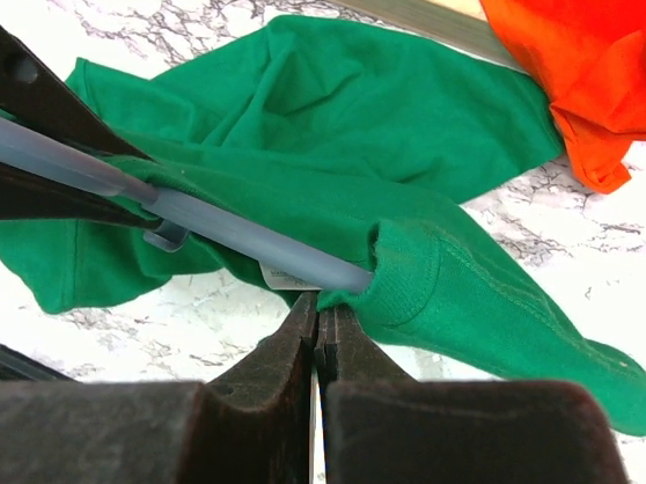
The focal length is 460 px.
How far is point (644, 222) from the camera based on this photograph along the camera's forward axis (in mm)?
348

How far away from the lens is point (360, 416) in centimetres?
3.3

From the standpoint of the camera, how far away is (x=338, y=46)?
377 millimetres

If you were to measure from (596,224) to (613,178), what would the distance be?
3.8 centimetres

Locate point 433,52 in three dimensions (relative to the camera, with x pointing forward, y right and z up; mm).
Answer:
(356, 87, 149)

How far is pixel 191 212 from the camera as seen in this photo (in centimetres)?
15.3

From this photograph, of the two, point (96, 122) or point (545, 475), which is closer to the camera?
point (545, 475)

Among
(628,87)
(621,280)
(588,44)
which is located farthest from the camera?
(621,280)

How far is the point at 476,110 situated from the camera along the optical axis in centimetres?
35.6

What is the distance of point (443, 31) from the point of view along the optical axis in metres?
0.359

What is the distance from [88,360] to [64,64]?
27.4cm

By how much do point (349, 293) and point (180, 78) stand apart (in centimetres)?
33.4

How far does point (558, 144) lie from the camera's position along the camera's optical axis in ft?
1.110

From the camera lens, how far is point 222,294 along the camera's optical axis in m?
0.401

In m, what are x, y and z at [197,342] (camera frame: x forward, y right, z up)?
(0.403, -0.110, -0.088)

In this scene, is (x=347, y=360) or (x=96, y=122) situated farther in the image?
(x=96, y=122)

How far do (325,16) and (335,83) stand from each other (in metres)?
0.066

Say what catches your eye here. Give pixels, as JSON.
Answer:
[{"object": "blue-grey hanger", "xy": [249, 241]}]
